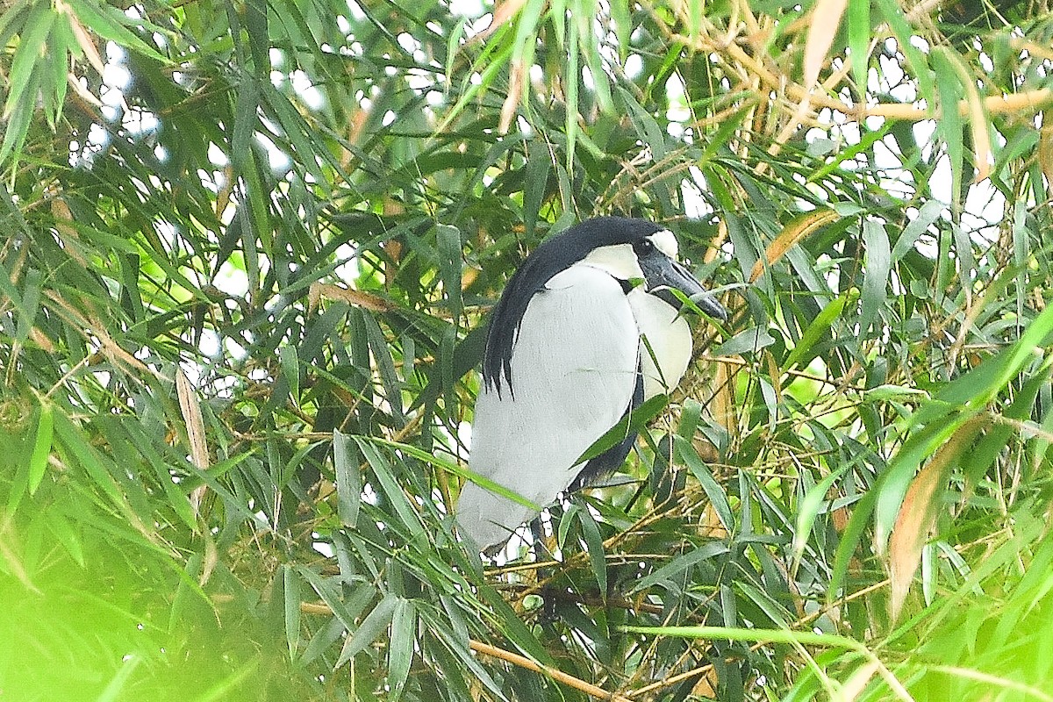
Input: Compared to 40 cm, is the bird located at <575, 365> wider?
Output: no
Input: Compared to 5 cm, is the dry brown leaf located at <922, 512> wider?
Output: no
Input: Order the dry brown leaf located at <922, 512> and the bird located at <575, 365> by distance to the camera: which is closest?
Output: dry brown leaf
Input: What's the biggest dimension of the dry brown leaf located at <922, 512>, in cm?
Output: 14
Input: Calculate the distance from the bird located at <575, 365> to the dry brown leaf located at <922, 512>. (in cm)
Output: 56
